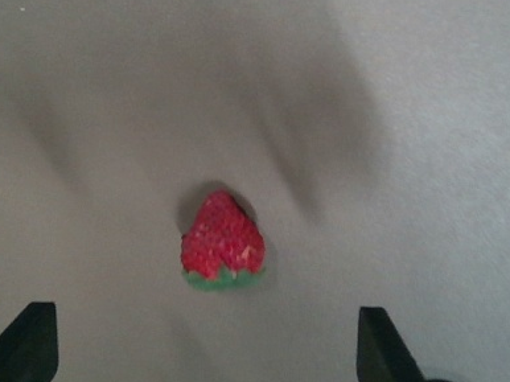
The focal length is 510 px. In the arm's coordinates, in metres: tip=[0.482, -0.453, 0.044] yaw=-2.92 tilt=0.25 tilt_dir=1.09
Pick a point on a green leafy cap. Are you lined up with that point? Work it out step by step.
Green leafy cap: pixel (226, 279)
Spot straight below the gripper: (225, 286)
Gap right in the image ≈ 0.001 m
Gap up in the image ≈ 0.004 m
Image right, in the arm's axes = (cos(yaw), sin(yaw)) = (cos(-2.92), sin(-2.92)) = (-0.976, -0.220)
Image up, in the arm's axes = (-sin(yaw), cos(yaw)) = (0.220, -0.976)
Move = gap right × image right + gap up × image up = 0.001 × (-0.976, -0.220) + 0.004 × (0.220, -0.976) = (0.000, -0.004) m
New position = tip + move = (0.482, -0.453) + (0.000, -0.004) = (0.482, -0.457) m
Distance to move = √(0.000² + (-0.004)²) = 0.004 m
Lined up (within 0.02 m)? 0.004 < 0.02, so yes
